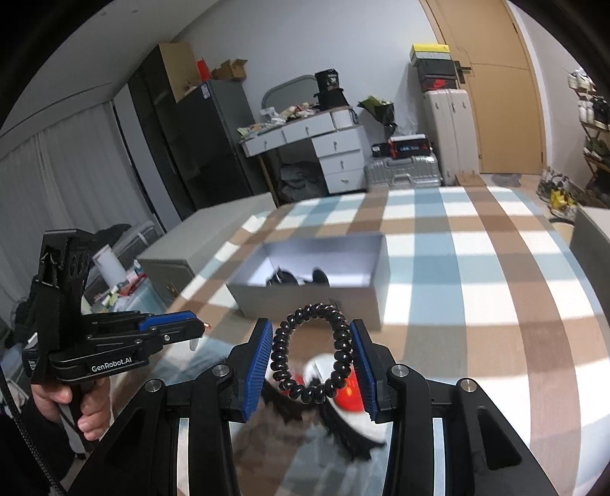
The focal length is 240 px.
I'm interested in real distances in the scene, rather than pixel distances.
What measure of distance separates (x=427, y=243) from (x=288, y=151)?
211.0 centimetres

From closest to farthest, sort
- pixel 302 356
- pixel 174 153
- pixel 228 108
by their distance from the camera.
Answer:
1. pixel 302 356
2. pixel 228 108
3. pixel 174 153

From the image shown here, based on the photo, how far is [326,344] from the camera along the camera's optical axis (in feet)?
0.787

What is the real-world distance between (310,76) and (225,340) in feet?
6.966

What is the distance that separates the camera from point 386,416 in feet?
0.207

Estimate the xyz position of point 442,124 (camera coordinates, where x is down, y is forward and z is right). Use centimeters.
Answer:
(-88.7, 112.7, 82.9)

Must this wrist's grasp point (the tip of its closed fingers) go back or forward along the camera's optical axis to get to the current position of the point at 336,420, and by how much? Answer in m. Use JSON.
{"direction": "forward", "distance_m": 0.033}

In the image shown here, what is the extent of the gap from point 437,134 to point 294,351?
5.116ft

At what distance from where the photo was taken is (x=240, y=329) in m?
0.299

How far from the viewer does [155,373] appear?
0.260 meters

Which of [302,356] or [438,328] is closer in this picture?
[438,328]

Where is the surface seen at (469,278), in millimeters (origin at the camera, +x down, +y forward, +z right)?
(18, 243, 195)

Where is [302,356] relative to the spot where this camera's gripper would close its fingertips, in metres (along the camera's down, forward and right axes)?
(0.061, 0.106, -0.011)

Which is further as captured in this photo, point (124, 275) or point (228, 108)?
point (228, 108)

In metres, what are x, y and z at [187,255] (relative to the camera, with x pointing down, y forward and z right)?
(-0.021, 0.482, -0.282)

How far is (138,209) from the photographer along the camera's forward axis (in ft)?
8.474

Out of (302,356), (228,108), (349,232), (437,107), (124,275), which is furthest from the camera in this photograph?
(228,108)

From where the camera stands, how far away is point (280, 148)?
2099 millimetres

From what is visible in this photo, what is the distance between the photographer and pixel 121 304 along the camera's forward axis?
2.316ft

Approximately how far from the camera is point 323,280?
0.269 m

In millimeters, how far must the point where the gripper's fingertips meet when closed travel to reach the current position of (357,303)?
98

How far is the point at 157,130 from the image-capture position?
191.3 cm

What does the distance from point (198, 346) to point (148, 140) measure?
117.22 inches

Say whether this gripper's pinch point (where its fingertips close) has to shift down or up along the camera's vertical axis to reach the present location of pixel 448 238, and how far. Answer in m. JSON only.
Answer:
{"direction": "up", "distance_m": 0.077}

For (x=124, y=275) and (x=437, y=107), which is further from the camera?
(x=437, y=107)

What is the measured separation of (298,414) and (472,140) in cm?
169.3

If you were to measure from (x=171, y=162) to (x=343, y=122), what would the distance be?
1.954m
